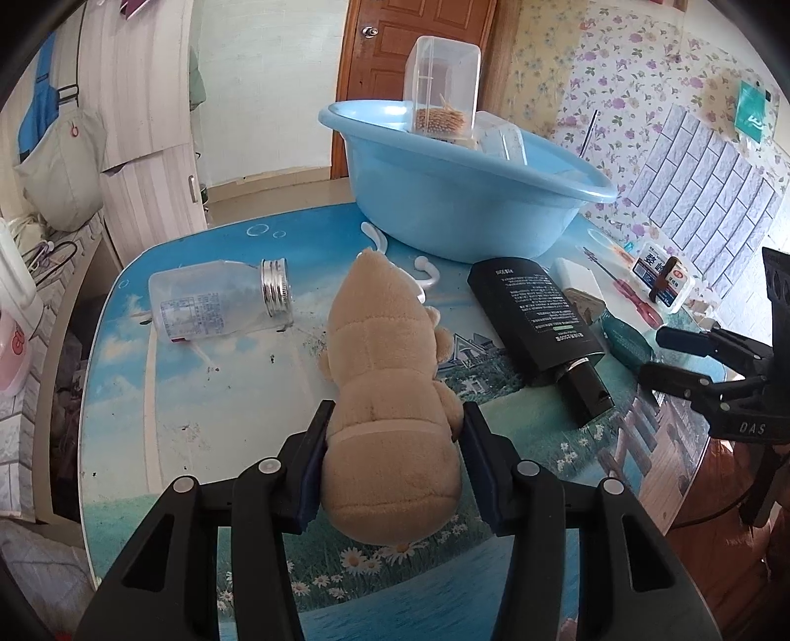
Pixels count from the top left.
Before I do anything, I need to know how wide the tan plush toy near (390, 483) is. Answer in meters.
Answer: 0.040 m
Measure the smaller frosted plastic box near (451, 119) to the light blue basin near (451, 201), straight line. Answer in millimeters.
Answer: 49 mm
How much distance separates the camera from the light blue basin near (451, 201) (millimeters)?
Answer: 163 mm
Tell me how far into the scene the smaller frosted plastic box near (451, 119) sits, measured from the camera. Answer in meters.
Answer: 0.128 m
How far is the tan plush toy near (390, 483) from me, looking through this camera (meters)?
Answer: 0.073 m
